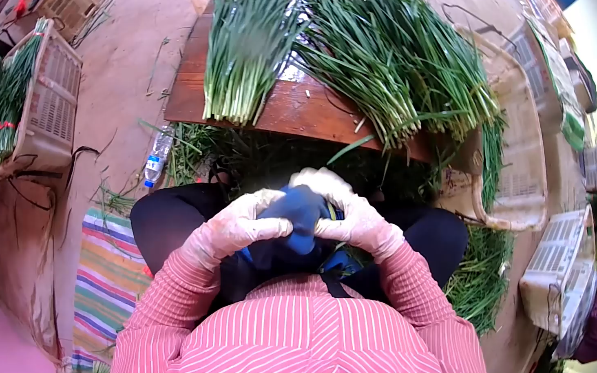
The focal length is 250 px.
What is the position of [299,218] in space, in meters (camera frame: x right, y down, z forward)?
(0.002, 0.038, 0.298)

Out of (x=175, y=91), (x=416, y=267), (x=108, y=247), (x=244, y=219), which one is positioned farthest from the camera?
(x=108, y=247)

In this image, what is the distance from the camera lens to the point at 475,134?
0.509 meters

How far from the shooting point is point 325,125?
0.500 m

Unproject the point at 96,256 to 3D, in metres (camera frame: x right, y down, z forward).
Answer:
(-0.789, 0.279, 0.723)

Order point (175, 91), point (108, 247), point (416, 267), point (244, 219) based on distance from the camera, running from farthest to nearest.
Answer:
point (108, 247) > point (175, 91) > point (416, 267) > point (244, 219)

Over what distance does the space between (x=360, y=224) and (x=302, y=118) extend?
26.5cm

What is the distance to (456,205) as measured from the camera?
637 mm

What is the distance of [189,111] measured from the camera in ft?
1.581

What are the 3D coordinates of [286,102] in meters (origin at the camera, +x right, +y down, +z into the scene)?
(-0.022, -0.176, 0.502)

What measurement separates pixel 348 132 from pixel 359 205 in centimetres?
20.9

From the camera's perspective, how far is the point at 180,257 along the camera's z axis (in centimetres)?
27.9

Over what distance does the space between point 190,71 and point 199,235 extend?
0.413 meters

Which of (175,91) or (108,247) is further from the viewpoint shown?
(108,247)

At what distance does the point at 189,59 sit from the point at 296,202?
463mm

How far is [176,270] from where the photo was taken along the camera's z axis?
0.273 metres

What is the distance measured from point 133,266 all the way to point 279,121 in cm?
76.3

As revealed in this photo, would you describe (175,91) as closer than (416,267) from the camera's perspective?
No

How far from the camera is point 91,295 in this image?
2.331ft

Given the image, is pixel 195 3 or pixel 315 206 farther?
pixel 195 3

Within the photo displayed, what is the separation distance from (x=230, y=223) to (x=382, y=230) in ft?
0.660

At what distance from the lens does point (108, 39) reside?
84.3 cm

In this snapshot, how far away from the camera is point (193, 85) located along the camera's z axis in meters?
0.493
